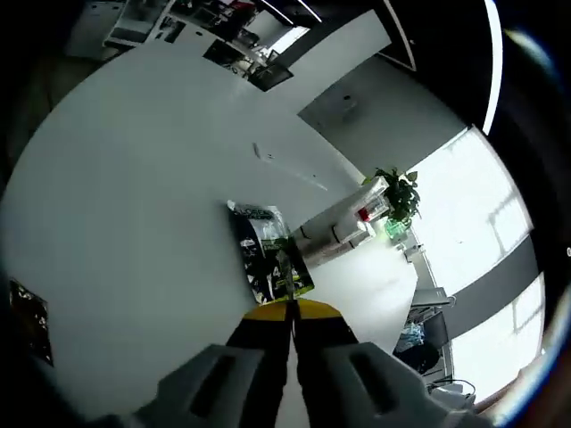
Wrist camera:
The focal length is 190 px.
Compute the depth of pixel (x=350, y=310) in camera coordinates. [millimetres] 339 mm
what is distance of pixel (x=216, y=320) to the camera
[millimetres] 160 mm
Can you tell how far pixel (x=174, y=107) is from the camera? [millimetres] 270 mm
